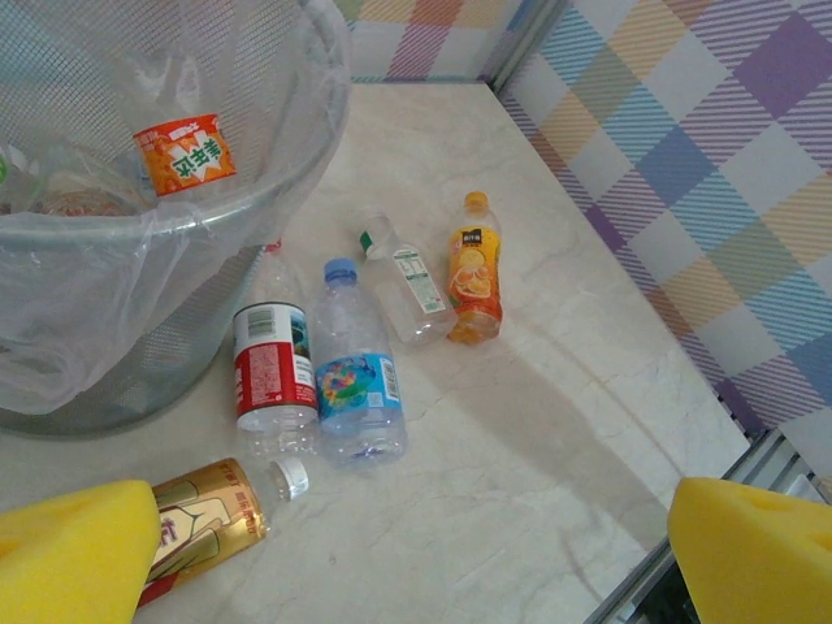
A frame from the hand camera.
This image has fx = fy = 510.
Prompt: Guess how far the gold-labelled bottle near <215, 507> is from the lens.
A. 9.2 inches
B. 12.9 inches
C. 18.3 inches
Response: B

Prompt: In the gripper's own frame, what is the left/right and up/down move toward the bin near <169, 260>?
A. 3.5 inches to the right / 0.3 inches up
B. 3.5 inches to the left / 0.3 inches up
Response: B

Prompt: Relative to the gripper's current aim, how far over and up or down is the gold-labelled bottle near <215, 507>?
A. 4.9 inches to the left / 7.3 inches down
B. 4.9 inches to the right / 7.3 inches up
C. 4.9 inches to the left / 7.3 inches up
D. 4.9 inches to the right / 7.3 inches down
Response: A

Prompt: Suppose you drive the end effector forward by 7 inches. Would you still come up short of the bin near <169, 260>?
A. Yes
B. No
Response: B

